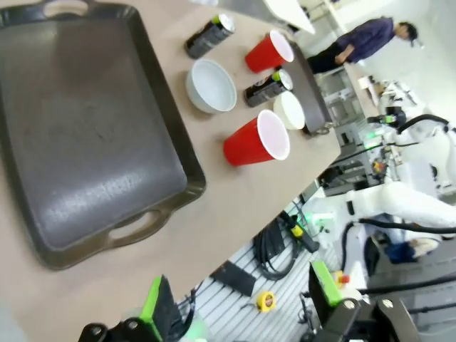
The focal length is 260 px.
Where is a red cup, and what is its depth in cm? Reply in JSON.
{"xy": [261, 140], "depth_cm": 43.5}
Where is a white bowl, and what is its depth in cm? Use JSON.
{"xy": [211, 89], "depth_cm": 51.3}
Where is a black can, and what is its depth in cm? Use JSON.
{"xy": [219, 28], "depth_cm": 43.7}
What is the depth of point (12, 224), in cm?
22.0
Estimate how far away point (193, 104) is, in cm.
48.4
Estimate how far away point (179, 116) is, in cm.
41.3
